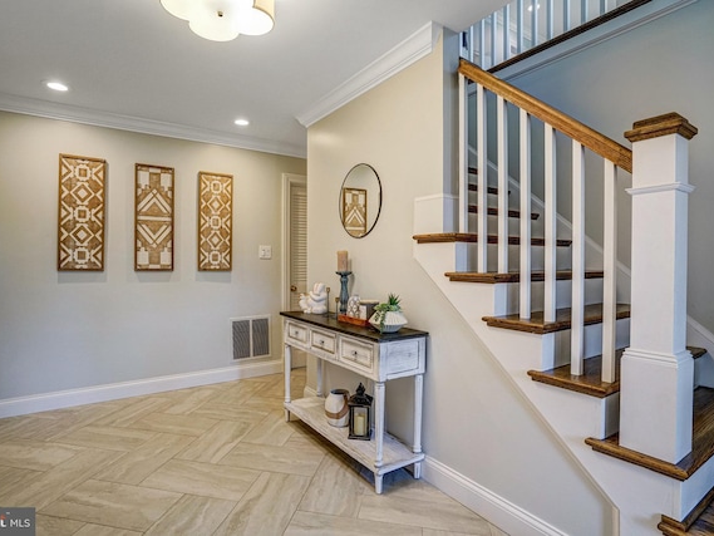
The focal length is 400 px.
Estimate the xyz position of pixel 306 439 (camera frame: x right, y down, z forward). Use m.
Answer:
(-0.34, 1.16, 2.72)

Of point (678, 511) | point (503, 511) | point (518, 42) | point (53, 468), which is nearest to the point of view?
point (678, 511)

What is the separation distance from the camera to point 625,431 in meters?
1.38

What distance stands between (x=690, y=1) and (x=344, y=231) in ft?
7.19

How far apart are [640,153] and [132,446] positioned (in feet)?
10.1

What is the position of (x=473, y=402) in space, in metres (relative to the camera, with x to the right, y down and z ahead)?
(0.57, 0.65, 1.98)

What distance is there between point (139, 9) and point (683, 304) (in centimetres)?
256

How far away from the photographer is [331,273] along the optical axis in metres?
3.07

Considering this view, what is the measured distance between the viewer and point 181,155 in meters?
3.69

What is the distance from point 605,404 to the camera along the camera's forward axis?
4.79 feet

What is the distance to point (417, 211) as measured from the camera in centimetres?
224

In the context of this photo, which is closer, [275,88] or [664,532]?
[664,532]

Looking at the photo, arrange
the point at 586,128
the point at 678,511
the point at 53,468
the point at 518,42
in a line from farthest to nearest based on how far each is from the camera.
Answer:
1. the point at 518,42
2. the point at 53,468
3. the point at 586,128
4. the point at 678,511

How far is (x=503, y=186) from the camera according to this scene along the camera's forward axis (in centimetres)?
189

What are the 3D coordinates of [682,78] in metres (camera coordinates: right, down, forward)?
(1.61, -0.94, 2.04)

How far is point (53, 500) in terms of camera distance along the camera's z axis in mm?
1987

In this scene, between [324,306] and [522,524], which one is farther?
[324,306]

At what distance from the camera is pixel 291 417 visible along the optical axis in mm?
3072

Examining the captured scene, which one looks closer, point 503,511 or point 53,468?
point 503,511

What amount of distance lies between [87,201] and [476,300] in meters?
3.16

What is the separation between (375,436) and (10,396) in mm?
2869

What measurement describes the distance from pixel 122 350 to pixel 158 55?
94.3 inches

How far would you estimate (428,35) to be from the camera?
2089 mm
